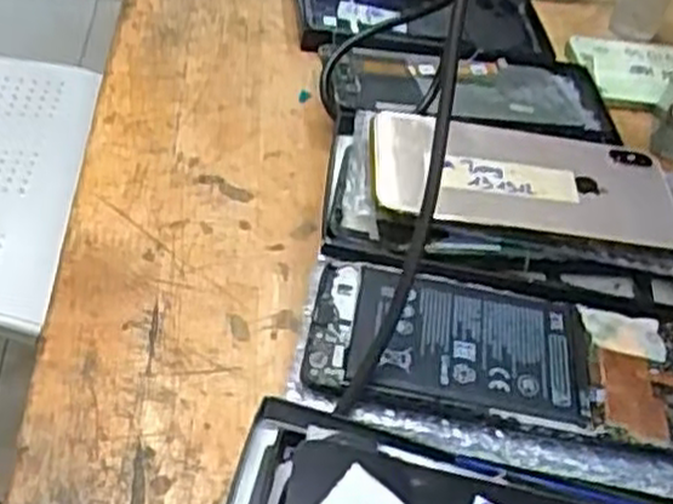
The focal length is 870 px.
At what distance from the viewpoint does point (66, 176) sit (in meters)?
0.85

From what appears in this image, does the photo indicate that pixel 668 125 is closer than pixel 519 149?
No

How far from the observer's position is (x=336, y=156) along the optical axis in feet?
1.53

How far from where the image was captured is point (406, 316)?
0.37m

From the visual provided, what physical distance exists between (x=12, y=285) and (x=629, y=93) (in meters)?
0.52

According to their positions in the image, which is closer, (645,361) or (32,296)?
(645,361)

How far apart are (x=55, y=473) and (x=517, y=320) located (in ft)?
0.66

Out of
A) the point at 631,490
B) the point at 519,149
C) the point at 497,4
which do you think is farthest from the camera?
the point at 497,4

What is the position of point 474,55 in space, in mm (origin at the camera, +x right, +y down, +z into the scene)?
(86, -123, 543)

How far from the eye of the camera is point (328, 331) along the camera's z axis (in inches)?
14.42

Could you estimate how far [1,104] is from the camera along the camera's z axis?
894mm

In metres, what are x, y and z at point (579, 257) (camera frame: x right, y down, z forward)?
(0.114, 0.003, 0.412)

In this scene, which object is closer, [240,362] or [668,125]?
[240,362]

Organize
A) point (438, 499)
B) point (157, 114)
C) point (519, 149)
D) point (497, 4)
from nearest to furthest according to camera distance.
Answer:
point (438, 499) → point (519, 149) → point (157, 114) → point (497, 4)

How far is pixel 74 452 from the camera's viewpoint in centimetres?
34.0

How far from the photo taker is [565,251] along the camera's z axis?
0.41 m

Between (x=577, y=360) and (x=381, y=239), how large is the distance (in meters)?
0.10

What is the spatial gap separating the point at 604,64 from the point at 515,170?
7.72 inches

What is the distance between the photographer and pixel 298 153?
485mm

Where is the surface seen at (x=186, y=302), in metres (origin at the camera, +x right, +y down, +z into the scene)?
(-0.069, 0.023, 0.402)

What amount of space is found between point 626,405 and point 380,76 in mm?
256

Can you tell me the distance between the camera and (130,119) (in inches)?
18.86
